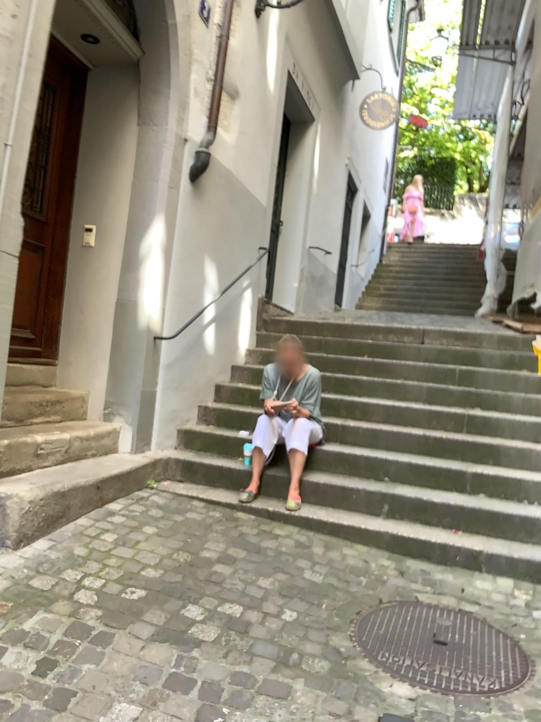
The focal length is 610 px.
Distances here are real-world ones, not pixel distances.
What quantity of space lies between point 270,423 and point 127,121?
231 centimetres

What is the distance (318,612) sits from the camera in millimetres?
2605

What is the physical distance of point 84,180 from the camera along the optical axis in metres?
4.28

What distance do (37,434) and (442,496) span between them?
8.03 feet

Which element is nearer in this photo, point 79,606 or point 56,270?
point 79,606

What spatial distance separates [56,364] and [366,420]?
2290 mm

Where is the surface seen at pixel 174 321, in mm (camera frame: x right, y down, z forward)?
(-741, -285, 4629)

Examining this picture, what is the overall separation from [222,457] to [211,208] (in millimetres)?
1906

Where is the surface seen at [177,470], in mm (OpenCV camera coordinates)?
(-659, 784, 4242)

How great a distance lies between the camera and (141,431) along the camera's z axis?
427cm

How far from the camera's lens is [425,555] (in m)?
3.28

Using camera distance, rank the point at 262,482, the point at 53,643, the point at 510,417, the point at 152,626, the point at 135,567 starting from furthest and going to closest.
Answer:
the point at 510,417 > the point at 262,482 > the point at 135,567 > the point at 152,626 > the point at 53,643

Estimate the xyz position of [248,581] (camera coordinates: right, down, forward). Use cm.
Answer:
(-11, 102, 278)

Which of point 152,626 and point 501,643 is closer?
point 152,626

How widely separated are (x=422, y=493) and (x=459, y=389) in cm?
140

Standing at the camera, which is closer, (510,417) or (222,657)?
(222,657)

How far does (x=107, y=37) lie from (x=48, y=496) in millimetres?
2860

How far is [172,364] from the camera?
4527 mm

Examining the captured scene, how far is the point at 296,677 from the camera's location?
2.11 meters

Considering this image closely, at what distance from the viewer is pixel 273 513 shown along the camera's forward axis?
12.1ft

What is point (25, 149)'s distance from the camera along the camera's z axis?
2.71 metres

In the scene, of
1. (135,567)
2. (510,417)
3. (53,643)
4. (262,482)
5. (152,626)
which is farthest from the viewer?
(510,417)

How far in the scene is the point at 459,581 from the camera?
10.0ft
